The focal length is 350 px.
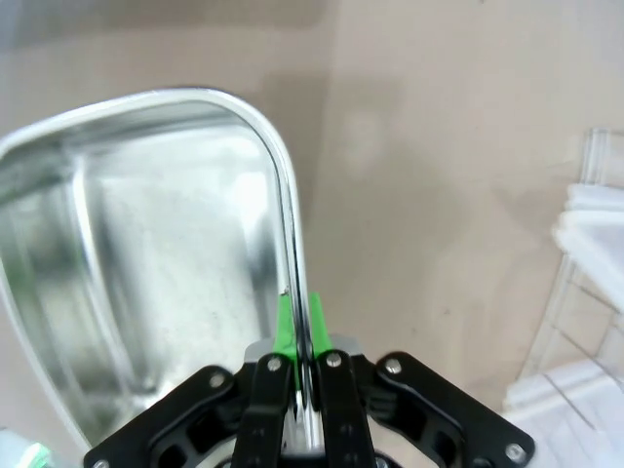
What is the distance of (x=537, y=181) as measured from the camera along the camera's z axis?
0.204m

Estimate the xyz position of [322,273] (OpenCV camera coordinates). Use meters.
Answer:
(0.007, 0.020, 0.229)

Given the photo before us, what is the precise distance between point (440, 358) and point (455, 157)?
14.6 centimetres

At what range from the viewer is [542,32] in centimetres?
17.3

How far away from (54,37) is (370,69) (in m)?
0.236

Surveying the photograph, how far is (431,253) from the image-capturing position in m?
0.222

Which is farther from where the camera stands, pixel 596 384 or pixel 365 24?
pixel 596 384

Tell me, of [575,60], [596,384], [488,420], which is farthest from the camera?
[596,384]

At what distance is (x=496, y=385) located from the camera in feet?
0.829

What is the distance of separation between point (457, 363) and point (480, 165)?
0.148 metres

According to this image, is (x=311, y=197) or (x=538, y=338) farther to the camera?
(x=538, y=338)

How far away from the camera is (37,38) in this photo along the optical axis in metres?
0.183

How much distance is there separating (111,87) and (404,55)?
19.0cm

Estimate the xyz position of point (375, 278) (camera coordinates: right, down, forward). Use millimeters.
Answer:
(42, 24, 229)

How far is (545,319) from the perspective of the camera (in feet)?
0.762

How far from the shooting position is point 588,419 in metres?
0.267

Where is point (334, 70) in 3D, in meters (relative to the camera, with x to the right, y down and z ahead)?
(0.014, -0.100, 0.191)

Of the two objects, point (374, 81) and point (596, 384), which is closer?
point (374, 81)

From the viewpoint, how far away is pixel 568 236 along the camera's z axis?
0.500ft

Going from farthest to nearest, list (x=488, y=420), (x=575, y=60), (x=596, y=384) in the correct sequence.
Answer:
(x=596, y=384) > (x=575, y=60) > (x=488, y=420)

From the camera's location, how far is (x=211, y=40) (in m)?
0.187

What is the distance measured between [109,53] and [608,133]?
14.24 inches

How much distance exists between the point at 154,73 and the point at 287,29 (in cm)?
8.8
